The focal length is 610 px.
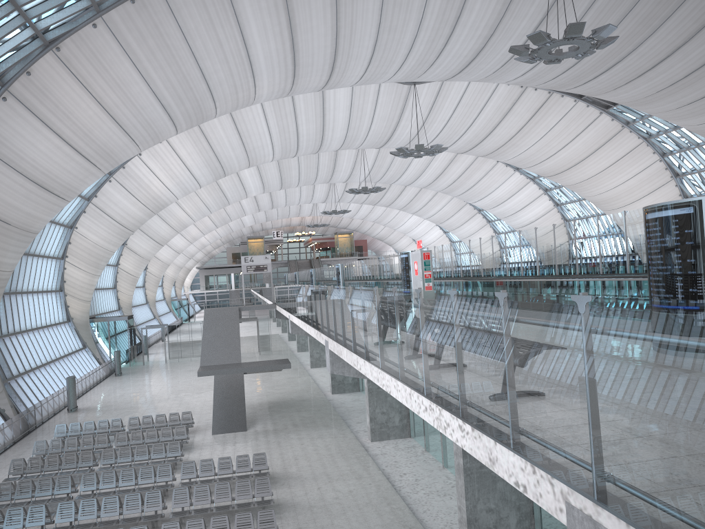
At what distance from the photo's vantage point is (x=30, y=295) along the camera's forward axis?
3687 centimetres

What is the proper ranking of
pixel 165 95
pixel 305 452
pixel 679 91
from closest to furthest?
pixel 305 452 → pixel 165 95 → pixel 679 91

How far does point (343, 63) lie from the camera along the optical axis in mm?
29655

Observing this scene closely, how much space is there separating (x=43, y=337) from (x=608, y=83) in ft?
121

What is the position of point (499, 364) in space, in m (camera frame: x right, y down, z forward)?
(1.01, 0.69, 4.19)

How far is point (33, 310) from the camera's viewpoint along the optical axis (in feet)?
121

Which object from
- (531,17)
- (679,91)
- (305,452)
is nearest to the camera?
(305,452)

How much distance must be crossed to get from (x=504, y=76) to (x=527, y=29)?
223 inches

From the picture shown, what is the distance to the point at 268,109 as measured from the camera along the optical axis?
41947mm

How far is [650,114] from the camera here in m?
39.9

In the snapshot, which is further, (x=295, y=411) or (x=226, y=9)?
(x=295, y=411)

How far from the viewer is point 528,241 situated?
1700cm

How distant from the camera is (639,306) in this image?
2.67 meters

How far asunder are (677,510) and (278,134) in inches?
1733

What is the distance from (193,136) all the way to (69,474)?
87.7 ft

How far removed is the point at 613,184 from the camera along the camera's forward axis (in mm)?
51455

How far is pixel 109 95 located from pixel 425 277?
51.9 ft

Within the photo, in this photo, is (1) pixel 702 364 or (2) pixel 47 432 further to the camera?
(2) pixel 47 432

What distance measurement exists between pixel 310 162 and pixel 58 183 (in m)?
37.1

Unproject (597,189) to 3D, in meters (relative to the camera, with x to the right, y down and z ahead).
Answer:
(21.19, -6.53, 52.85)

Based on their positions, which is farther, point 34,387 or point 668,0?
point 34,387

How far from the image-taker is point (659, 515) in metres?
2.63

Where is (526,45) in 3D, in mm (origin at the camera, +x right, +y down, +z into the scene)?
(6550, -8236, 23004)
